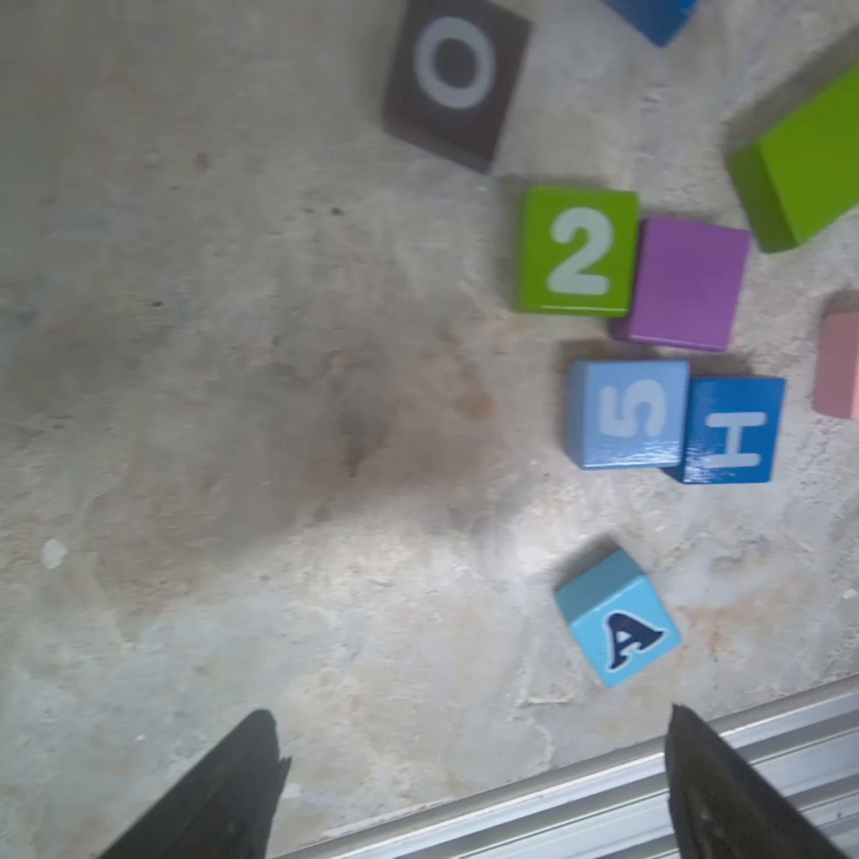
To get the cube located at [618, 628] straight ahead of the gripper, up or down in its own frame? Down
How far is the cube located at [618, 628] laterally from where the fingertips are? Right: 1.7 inches
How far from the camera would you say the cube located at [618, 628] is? 5.8 inches
